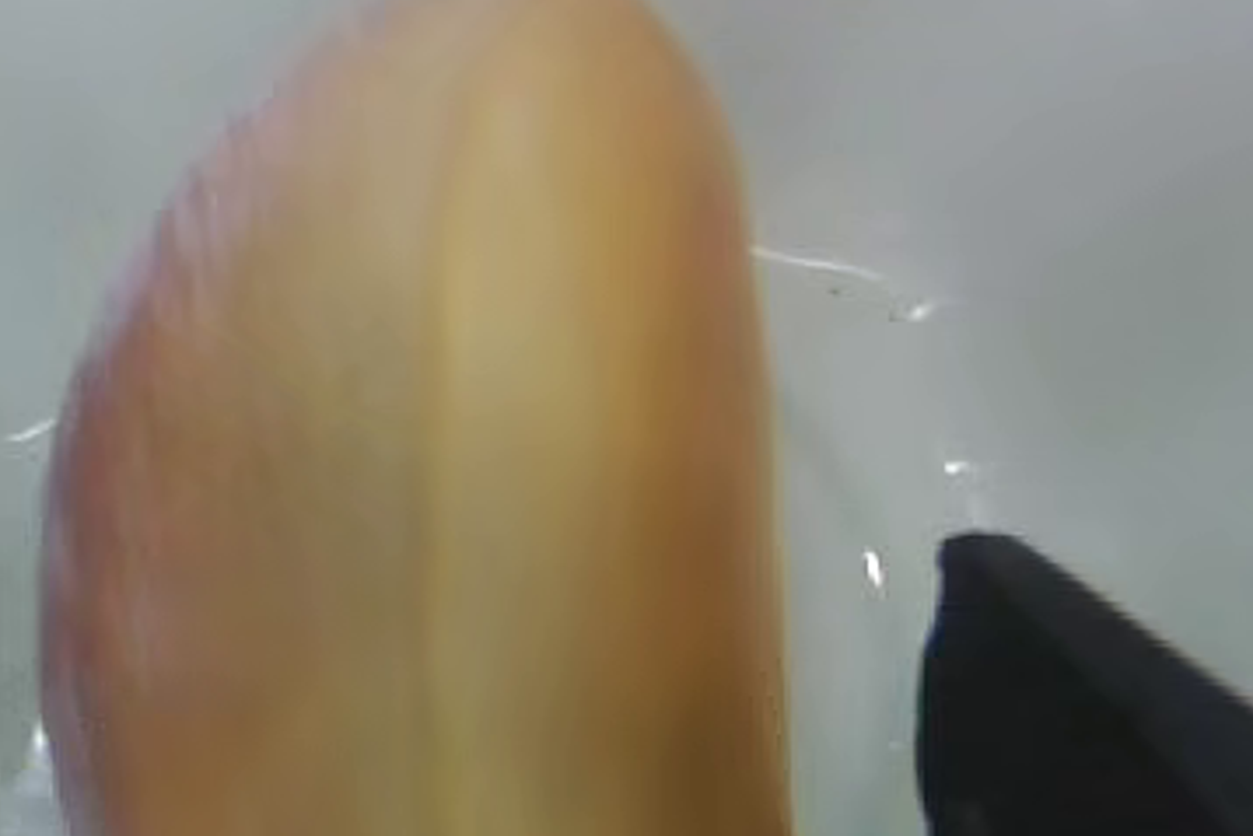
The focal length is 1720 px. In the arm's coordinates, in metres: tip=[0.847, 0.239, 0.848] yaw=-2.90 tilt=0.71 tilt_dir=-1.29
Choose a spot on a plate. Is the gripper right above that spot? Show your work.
Plate: pixel (1121, 110)
Where the gripper would land: (434, 725)
Offset right in the image ≈ 0.073 m
Offset up in the image ≈ 0.060 m
Image right, in the arm's axes = (cos(yaw), sin(yaw)) = (cos(-2.90), sin(-2.90)) = (-0.971, -0.239)
Image up, in the arm's axes = (-sin(yaw), cos(yaw)) = (0.239, -0.971)
Move = offset right · image right + offset up · image up = 0.073 · (-0.971, -0.239) + 0.060 · (0.239, -0.971) = (-0.057, -0.076) m
Goal = tip + move = (0.847, 0.239) + (-0.057, -0.076) = (0.790, 0.163) m
Distance to move = √((-0.057)² + (-0.076)²) = 0.095 m
Lined up (within 0.02 m)? 0.095 ≥ 0.02, so no
